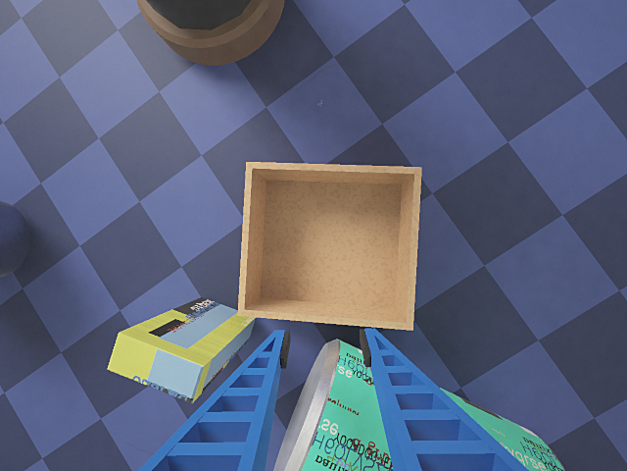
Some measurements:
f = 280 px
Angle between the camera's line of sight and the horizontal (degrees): 85
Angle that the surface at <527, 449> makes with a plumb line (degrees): 19
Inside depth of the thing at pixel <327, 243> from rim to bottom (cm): 2.9
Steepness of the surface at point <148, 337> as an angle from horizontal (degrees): 90
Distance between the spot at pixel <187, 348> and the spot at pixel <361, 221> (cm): 11.2
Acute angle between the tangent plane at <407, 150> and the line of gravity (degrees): 90
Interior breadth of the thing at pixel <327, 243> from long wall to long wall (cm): 7.3
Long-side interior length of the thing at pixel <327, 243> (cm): 8.2
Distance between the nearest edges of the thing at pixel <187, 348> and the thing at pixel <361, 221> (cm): 0.9
